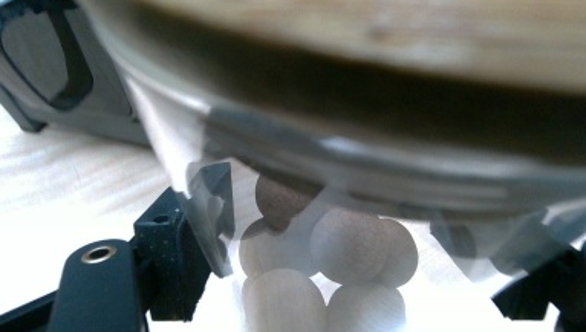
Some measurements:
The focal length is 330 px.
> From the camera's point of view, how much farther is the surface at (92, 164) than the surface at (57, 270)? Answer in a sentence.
The distance from the camera to the surface at (92, 164) exceeds that to the surface at (57, 270) by 2.1 inches.
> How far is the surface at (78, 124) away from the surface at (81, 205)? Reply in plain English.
Straight-line distance, the surface at (78, 124) to the surface at (81, 205): 2.4 inches.
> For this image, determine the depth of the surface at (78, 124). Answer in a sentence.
The camera sees the surface at (78, 124) at a depth of 9.2 inches.
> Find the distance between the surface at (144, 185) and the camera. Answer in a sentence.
From where the picture was taken, the surface at (144, 185) is about 9.5 inches away.
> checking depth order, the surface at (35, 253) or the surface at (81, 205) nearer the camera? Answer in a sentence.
Between the surface at (35, 253) and the surface at (81, 205), the one more in the foreground is the surface at (35, 253).
